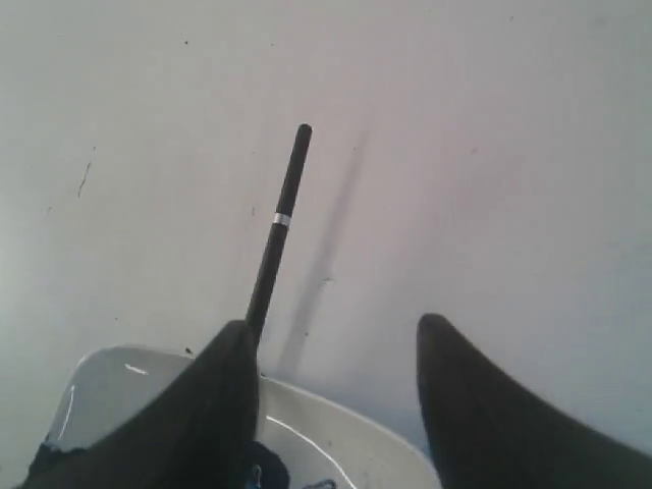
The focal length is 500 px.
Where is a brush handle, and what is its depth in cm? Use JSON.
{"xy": [259, 305], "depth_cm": 29.7}
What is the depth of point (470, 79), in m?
0.299
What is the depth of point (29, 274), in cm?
36.4
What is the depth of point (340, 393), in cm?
26.9
